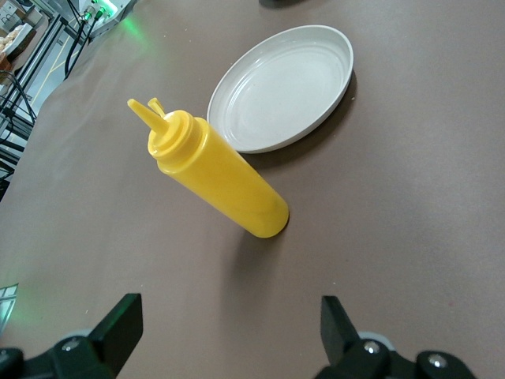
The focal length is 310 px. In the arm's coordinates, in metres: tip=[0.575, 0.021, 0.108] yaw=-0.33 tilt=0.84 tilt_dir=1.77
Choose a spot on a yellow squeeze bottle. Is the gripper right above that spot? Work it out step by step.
Yellow squeeze bottle: at (190, 151)
Where the gripper would land: (306, 329)
Gap right in the picture ≈ -0.020 m
Gap up in the picture ≈ 0.095 m
Picture right, in the arm's axes = (cos(yaw), sin(yaw)) = (cos(-0.33), sin(-0.33)) = (0.946, -0.324)
Picture up, in the arm's axes = (-sin(yaw), cos(yaw)) = (0.324, 0.946)
Move = gap right × picture right + gap up × picture up = -0.020 × (0.946, -0.324) + 0.095 × (0.324, 0.946) = (0.012, 0.096) m
Goal = tip + move = (0.575, 0.021) + (0.012, 0.096) = (0.587, 0.117) m
Length of the move = √(0.012² + 0.096²) = 0.097 m
Lined up (within 0.02 m)? 0.097 ≥ 0.02, so no
